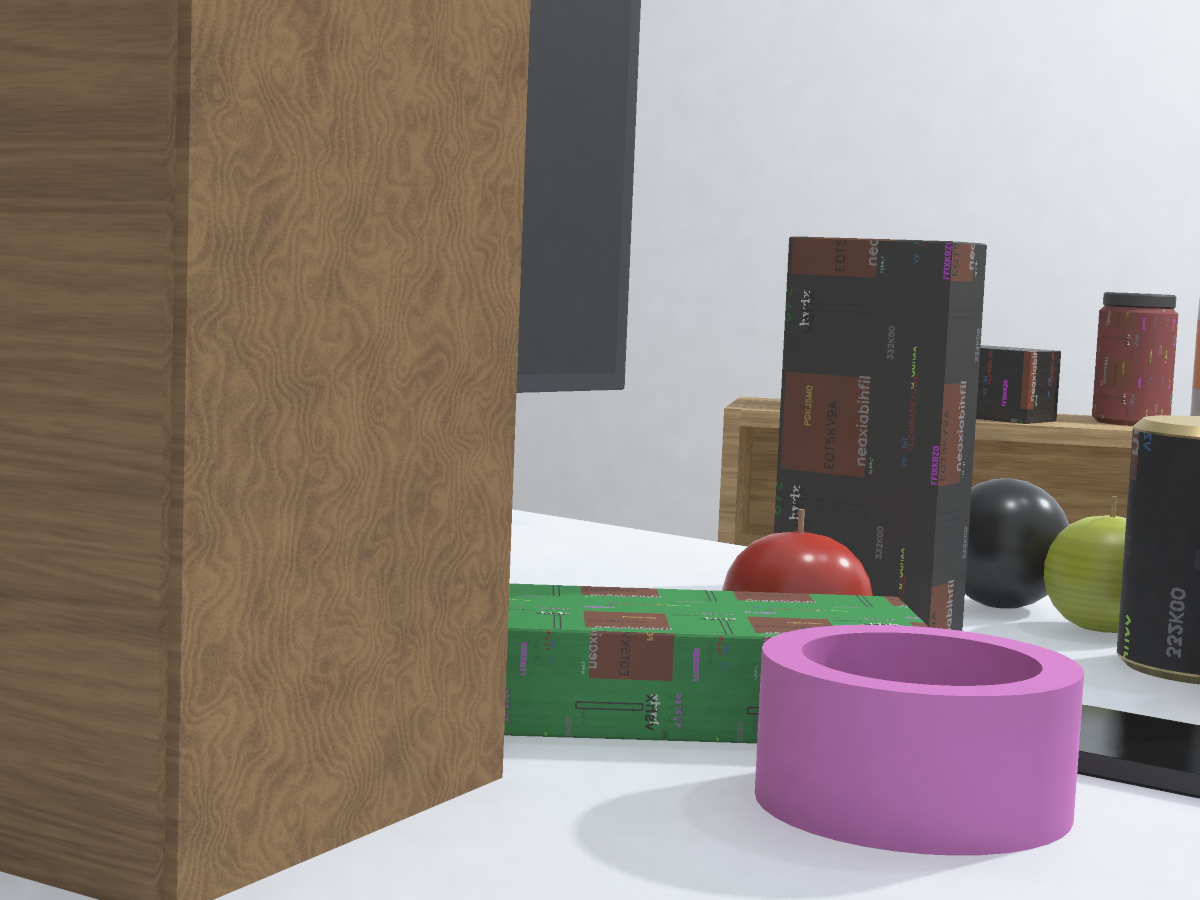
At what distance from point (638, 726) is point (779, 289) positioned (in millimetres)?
2694

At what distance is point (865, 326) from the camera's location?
81.5cm

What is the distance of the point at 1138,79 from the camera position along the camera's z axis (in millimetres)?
3149

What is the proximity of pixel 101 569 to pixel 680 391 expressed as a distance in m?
2.897

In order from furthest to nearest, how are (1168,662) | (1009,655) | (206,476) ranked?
(1168,662), (1009,655), (206,476)

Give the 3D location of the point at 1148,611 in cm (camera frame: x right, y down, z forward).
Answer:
(23.7, 7.0, 77.9)

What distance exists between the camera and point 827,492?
832mm

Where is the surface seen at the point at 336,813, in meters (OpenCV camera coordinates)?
(-0.075, 0.104, 0.514)

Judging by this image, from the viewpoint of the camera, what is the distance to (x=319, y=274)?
0.486 metres

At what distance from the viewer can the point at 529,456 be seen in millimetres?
3401

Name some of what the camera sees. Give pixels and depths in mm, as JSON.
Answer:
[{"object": "box", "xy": [884, 409], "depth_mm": 812}, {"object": "ball", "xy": [1010, 542], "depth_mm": 892}]

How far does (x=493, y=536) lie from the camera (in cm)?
57.4

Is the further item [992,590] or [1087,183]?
[1087,183]

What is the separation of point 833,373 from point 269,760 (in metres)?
0.410

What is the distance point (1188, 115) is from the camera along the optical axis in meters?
3.140

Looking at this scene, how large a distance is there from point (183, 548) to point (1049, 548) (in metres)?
0.538

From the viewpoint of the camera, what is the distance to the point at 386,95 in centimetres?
50.5

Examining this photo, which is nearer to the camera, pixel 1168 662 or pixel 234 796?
pixel 234 796
